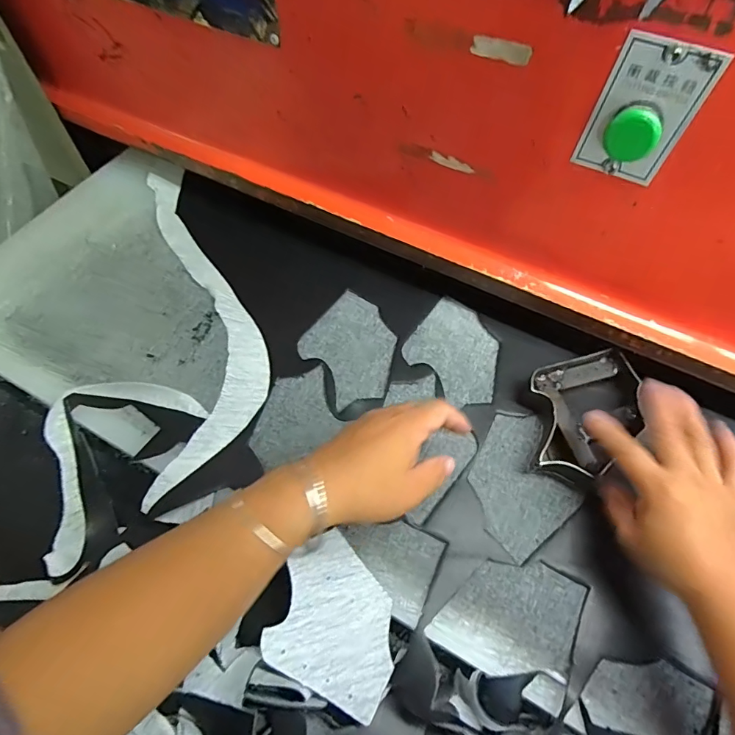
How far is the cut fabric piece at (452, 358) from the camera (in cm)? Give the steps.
Endpoints: (414, 331), (491, 400)
Physical size ≈ 11.4 cm
Apparent size = √((491 − 414)² + (400 − 331)²) = 103 px
Focal length ≈ 450 px
Distance = focal length × physical size / apparent size = 450 × 11.4 / 103 = 49.8 cm
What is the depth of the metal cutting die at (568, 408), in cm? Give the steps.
Endpoints: (588, 354), (587, 490)
Physical size ≈ 13.3 cm
Apparent size = √((588 − 587)² + (490 − 354)²) = 136 px
Distance = focal length × physical size / apparent size = 450 × 13.3 / 136 = 44.0 cm
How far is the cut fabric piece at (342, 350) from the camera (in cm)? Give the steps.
Endpoints: (329, 308), (382, 397)
Physical size ≈ 11.2 cm
Apparent size = √((382 − 329)² + (397 − 308)²) = 104 px
Distance = focal length × physical size / apparent size = 450 × 11.2 / 104 = 48.5 cm
